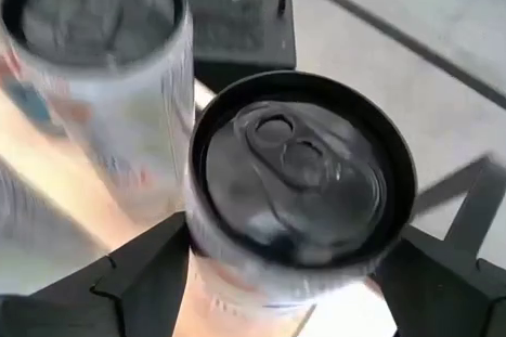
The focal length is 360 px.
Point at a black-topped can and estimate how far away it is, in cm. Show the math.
Location: (301, 190)
Edge pixels: (188, 210), (412, 163)
Apparent span = sqrt((412 - 188)^2 + (210 - 163)^2) = 229 px
Real span ≈ 5.7 cm
Depth = focal length * real span / apparent span = 360 * 5.7 / 229 = 9.0 cm
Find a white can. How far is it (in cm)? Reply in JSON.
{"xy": [122, 103], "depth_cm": 11.3}
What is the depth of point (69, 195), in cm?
24.5
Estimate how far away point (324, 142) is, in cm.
8.9
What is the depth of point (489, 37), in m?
1.779
